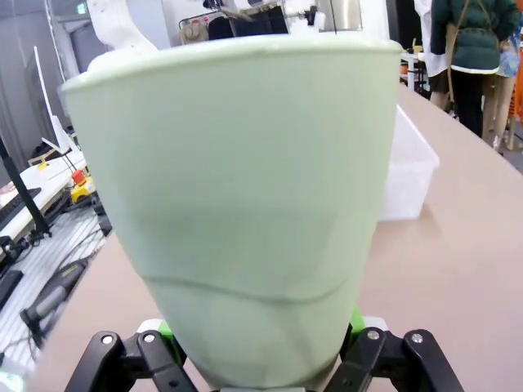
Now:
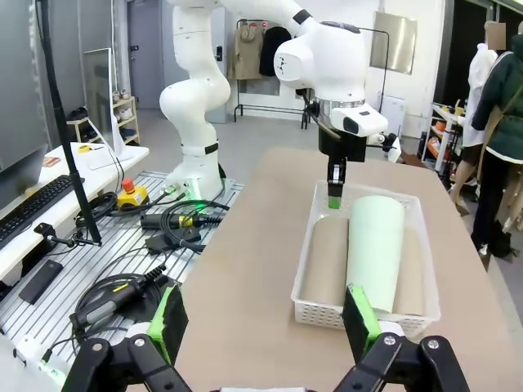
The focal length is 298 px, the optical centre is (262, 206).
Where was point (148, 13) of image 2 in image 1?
[91, 38]
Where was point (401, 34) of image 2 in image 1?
out of view
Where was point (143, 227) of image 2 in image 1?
[98, 214]
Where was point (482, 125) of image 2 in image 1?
[442, 48]
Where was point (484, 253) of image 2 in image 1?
hidden
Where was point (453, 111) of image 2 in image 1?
[411, 51]
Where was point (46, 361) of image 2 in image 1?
[0, 366]
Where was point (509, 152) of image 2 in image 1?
[476, 64]
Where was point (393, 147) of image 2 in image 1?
[318, 18]
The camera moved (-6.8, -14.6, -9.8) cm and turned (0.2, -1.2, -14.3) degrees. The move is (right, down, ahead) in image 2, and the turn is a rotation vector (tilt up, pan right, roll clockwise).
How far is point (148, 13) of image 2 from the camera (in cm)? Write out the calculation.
Same point in image 1: (91, 38)
Lens distortion: too large to triangulate
Depth by eye ≈ 347.4 cm
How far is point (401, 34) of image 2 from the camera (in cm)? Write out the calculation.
Same point in image 1: out of view, so can't triangulate
Depth by eye ≈ 299.7 cm
